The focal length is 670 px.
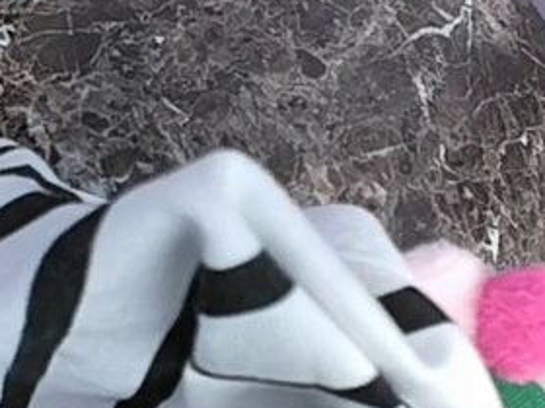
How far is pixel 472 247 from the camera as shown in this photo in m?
0.330

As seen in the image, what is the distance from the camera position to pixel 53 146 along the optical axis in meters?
0.220

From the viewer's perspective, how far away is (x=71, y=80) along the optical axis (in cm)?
23.3

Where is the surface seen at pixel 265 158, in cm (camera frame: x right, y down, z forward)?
(-0.3, -1.9, 27.2)

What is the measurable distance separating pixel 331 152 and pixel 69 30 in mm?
125

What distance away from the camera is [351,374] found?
7.2 centimetres

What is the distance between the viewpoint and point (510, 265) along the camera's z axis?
1.136ft

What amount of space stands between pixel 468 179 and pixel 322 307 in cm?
29.8

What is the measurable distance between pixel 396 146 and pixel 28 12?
18.2 centimetres

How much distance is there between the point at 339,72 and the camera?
32.0 centimetres

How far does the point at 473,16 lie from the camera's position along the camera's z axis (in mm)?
430

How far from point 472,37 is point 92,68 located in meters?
0.269

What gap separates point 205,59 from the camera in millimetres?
274

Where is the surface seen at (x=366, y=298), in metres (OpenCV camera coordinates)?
(0.010, 0.010, 0.071)

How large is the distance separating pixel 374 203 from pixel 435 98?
9.6cm

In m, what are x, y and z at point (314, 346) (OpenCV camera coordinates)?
(0.005, 0.015, 0.071)

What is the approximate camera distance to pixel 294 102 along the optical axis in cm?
29.4

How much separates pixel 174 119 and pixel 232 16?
6.9cm
